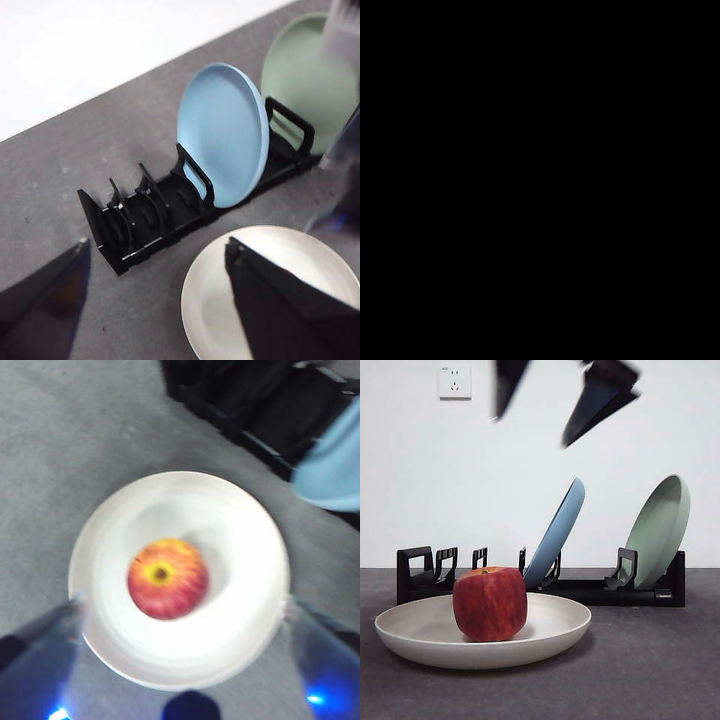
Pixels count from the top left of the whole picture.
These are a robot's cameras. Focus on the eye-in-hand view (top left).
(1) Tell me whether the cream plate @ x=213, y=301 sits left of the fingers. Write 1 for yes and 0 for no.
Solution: 0
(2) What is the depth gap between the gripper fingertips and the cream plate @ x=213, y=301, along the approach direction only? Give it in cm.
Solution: Close to 24cm.
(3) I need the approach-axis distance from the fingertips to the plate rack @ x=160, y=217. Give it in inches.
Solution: The plate rack @ x=160, y=217 is 13in ahead.
